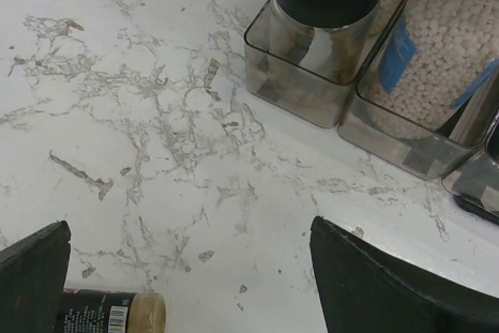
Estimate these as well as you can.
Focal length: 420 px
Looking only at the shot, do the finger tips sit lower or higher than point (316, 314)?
higher

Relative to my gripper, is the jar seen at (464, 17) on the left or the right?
right

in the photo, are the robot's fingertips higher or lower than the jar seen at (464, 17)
lower

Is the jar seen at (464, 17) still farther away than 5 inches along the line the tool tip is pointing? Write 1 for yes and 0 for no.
0

